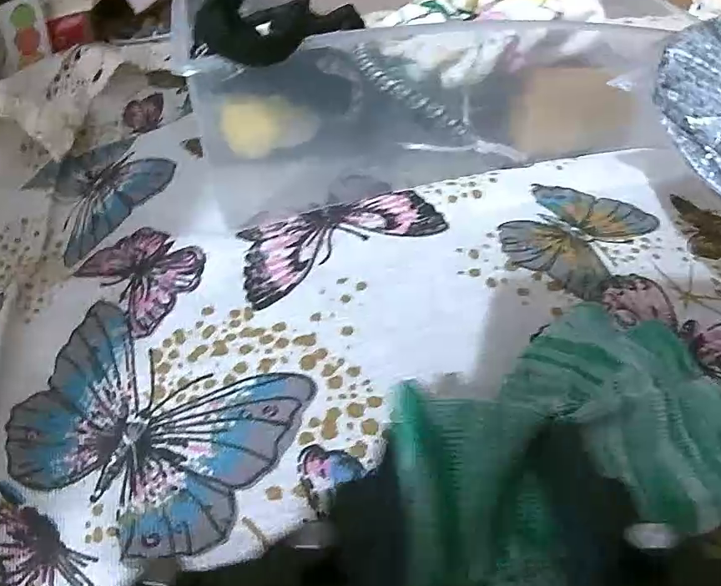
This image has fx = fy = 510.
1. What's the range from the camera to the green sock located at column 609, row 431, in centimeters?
10.7cm
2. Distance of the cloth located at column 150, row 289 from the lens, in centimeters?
17.1cm
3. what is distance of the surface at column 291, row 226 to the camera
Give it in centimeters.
18.9cm
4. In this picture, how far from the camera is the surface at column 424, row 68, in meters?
0.166m
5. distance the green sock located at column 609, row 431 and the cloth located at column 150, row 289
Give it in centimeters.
15.1cm
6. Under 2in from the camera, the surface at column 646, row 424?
no
